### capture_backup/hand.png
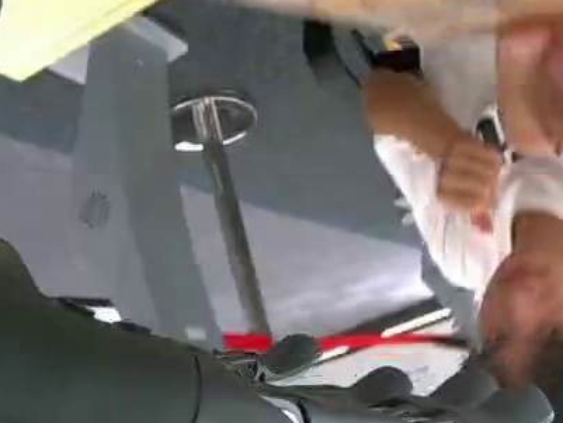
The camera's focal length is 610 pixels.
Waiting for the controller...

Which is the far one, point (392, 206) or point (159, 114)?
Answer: point (392, 206)
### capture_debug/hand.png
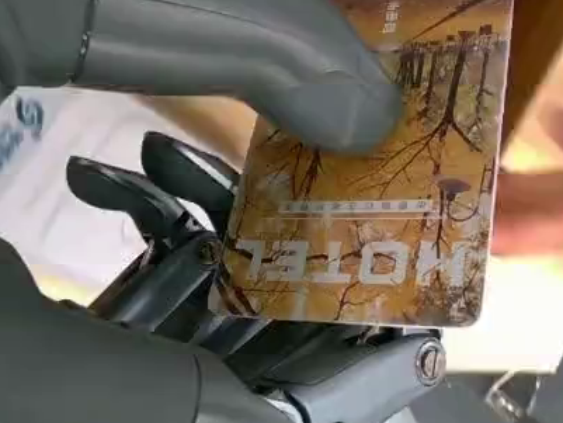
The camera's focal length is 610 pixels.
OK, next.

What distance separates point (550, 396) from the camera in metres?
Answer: 2.28
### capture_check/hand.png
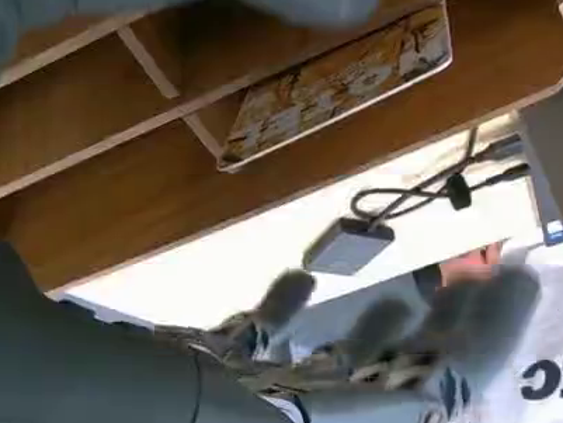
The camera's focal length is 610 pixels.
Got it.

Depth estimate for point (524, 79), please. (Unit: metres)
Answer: 0.15
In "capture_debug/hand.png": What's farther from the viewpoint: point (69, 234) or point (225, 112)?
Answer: point (225, 112)
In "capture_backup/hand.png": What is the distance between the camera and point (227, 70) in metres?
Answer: 2.06
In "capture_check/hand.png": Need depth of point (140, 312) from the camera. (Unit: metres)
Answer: 0.59
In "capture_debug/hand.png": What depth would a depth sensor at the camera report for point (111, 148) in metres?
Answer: 0.27
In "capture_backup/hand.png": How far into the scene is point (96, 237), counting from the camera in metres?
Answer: 1.54
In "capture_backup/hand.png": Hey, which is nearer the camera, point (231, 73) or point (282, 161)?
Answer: point (231, 73)
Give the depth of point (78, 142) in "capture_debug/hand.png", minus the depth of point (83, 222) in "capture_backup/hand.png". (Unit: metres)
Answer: -1.31
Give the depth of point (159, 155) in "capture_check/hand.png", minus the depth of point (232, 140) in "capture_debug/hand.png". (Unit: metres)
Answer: -0.11
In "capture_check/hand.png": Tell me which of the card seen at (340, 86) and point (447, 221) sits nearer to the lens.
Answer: card seen at (340, 86)
